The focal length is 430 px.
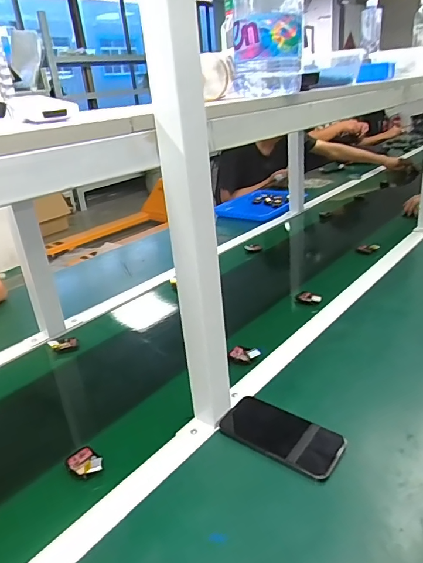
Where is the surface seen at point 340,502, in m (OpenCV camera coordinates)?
(0.148, 0.253, 0.486)

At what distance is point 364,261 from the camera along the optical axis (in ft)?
3.508

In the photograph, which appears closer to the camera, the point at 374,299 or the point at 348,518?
the point at 348,518

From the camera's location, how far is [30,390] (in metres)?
1.076

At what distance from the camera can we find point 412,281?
3.350 feet

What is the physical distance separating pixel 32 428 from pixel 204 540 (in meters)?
0.785

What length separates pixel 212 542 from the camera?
0.440 m

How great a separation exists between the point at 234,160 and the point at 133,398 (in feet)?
3.847

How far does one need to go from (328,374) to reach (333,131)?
5.908ft

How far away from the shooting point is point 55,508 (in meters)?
0.530

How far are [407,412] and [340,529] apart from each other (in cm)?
20.2

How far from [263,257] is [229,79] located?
1.216 m

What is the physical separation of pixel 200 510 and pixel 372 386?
1.049 feet

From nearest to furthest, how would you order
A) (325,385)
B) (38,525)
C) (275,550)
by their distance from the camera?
(275,550), (38,525), (325,385)

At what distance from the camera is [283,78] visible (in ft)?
1.965

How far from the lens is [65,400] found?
0.945m

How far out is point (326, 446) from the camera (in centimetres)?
53.5

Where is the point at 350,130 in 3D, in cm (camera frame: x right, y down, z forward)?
(70.2, -76.1, 214.6)

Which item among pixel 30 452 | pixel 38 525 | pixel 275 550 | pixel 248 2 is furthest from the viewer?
pixel 30 452

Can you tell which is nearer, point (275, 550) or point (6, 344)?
point (275, 550)

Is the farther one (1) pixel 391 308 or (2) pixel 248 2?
(1) pixel 391 308

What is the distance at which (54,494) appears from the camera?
534 millimetres

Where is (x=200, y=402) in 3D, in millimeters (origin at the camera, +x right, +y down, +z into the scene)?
(-15, 167, 585)
